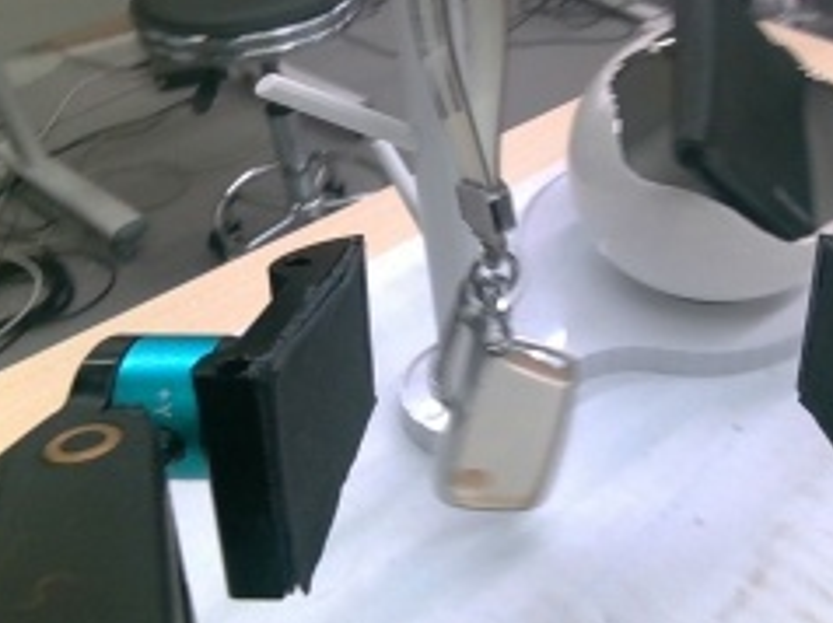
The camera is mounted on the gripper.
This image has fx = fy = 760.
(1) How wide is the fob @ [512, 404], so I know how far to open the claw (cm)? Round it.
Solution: Looks like 3 centimetres.
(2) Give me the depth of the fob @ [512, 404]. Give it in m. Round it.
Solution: Somewhere near 0.24 metres.
